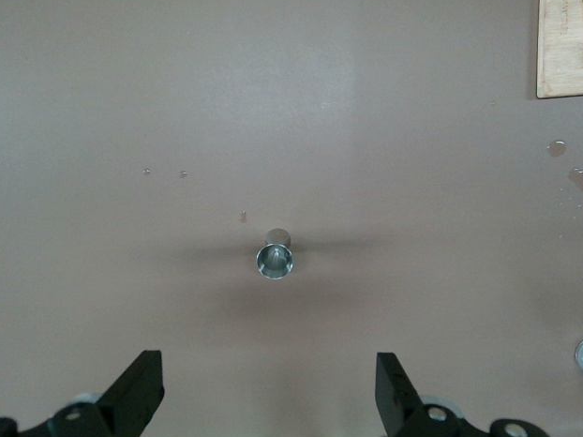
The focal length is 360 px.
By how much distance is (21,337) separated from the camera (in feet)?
2.010

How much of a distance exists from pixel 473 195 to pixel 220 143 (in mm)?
411

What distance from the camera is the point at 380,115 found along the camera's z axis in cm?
55.6

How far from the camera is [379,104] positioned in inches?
21.78

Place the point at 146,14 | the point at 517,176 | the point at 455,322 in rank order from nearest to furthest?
the point at 146,14 < the point at 517,176 < the point at 455,322

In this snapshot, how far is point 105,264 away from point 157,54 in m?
0.340

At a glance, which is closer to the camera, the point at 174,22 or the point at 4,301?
the point at 174,22

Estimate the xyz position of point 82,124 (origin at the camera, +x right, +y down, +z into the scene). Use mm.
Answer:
(-319, -143, 551)

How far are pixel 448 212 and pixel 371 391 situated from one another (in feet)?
1.126

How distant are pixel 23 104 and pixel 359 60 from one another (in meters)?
0.508

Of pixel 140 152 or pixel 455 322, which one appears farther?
pixel 455 322

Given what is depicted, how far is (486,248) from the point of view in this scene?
23.57 inches

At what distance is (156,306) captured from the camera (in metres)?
0.607

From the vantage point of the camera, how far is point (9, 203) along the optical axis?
22.45 inches

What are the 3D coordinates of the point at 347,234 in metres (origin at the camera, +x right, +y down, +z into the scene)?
(0.090, 0.027, 0.590)

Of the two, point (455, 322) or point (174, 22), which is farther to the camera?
point (455, 322)

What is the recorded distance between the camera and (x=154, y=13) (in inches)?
20.62

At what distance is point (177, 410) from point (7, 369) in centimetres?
29.9

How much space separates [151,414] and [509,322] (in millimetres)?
658

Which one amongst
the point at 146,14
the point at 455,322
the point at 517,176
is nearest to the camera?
the point at 146,14

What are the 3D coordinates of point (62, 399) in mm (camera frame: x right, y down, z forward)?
(-404, 318, 635)

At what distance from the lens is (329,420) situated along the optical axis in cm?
65.3

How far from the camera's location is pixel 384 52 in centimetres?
54.0
